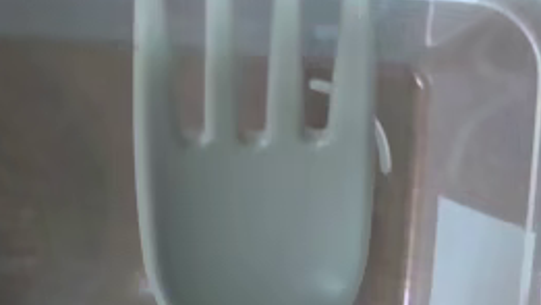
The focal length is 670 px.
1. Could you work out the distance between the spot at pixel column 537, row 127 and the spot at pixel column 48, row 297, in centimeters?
16.9 cm.
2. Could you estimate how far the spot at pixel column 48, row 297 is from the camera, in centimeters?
22.8 cm.
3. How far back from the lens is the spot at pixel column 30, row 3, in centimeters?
21.8 cm.
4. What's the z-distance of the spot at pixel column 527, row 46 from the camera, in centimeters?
13.3 cm.
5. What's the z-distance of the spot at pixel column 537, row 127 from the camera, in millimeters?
133 mm.
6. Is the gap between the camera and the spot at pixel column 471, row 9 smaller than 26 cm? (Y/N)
Y.
